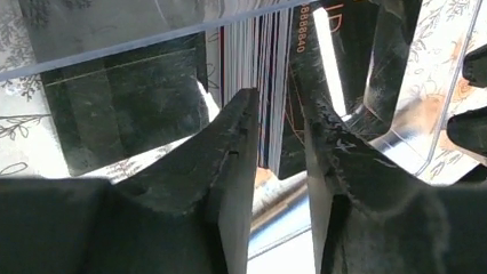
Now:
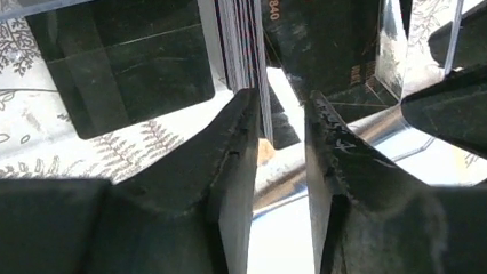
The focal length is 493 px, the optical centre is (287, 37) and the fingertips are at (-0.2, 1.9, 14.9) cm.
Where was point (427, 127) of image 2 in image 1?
[473, 144]
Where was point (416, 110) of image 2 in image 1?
[466, 128]
